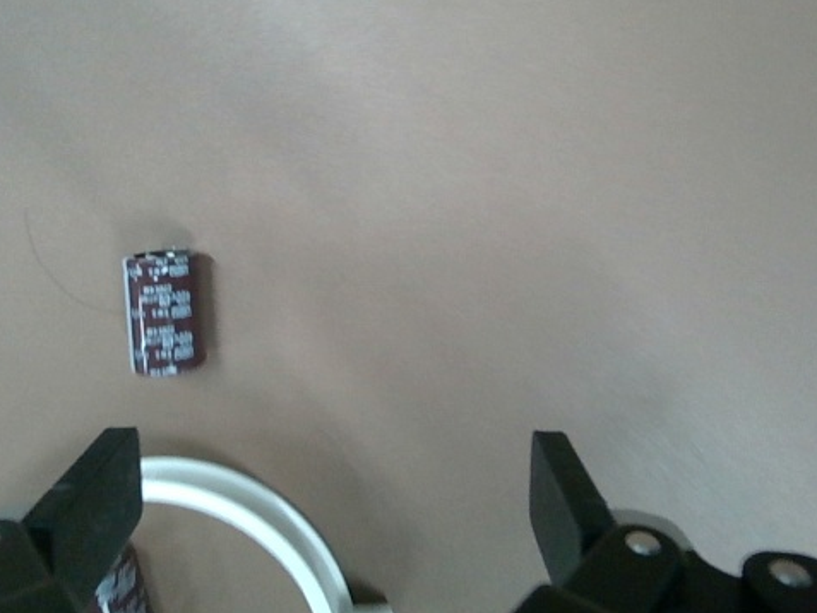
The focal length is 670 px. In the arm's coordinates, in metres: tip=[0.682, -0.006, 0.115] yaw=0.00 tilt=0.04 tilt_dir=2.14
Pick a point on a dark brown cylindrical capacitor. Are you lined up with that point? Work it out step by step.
Dark brown cylindrical capacitor: at (160, 278)
Where the gripper would land: (359, 348)
Offset right in the picture ≈ -0.074 m
Offset up in the picture ≈ 0.035 m
Picture right, in the arm's axes = (cos(yaw), sin(yaw)) = (cos(0.00), sin(0.00)) = (1.000, 0.000)
Picture up, in the arm's axes = (-sin(yaw), cos(yaw)) = (0.000, 1.000)
Move = offset right × picture right + offset up × picture up = -0.074 × (1.000, 0.000) + 0.035 × (0.000, 1.000) = (-0.074, 0.035) m
Goal = tip + move = (0.682, -0.006) + (-0.074, 0.035) = (0.608, 0.029) m
Distance to move = √((-0.074)² + 0.035²) = 0.082 m
Lined up (within 0.02 m)? 0.082 ≥ 0.02, so no
